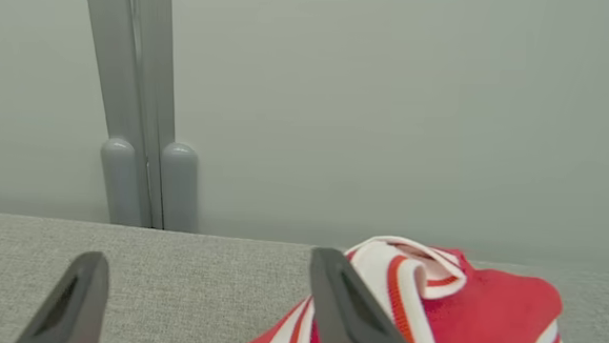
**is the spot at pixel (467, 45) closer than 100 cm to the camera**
yes

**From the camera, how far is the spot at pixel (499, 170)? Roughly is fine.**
about 56 cm

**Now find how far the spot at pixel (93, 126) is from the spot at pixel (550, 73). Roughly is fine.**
about 43 cm

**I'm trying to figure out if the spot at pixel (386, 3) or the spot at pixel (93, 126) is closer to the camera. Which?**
the spot at pixel (386, 3)

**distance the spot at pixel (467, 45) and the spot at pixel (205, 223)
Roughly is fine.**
about 33 cm

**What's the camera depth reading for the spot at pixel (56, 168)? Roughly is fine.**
about 57 cm

